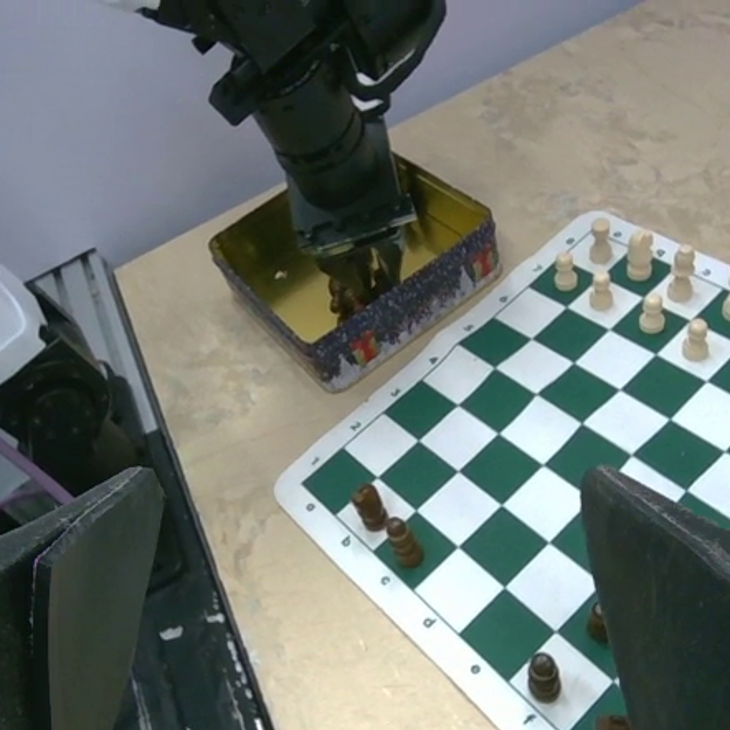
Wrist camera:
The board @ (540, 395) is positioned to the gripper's right.
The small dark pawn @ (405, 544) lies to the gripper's right.
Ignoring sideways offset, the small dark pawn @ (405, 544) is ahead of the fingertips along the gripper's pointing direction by 113 millimeters.
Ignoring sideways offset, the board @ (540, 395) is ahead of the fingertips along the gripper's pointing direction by 220 millimeters.
